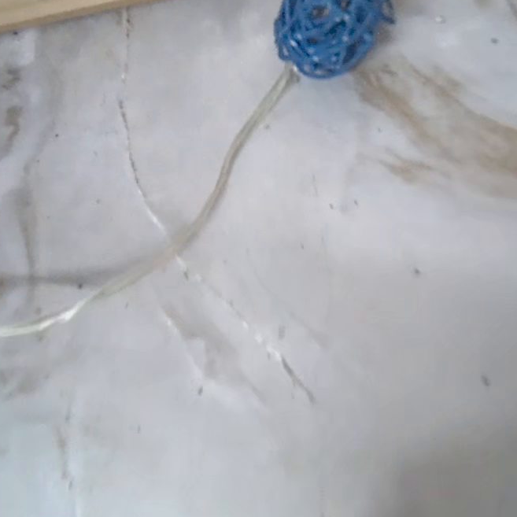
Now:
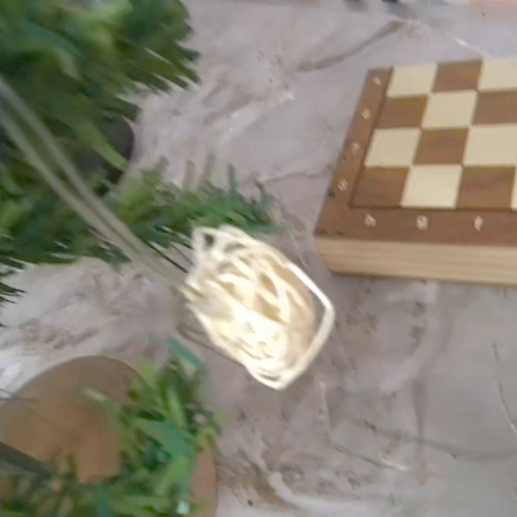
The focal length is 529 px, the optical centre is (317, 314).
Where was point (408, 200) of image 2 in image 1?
out of view
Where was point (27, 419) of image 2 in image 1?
out of view
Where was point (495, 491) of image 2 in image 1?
[136, 318]
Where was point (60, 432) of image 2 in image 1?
out of view
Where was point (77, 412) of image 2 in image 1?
out of view
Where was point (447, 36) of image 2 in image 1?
out of view
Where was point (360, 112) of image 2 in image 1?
out of view
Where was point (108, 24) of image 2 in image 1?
out of view
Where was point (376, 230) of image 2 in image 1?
out of view
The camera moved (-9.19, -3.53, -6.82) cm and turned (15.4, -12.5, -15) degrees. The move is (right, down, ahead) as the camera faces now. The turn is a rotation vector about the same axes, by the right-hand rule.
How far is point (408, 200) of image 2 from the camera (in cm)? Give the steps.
In image 1: out of view, so can't triangulate
Depth ≈ 26.0 cm
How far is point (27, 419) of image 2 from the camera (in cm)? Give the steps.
In image 1: out of view, so can't triangulate
Depth ≈ 24.0 cm
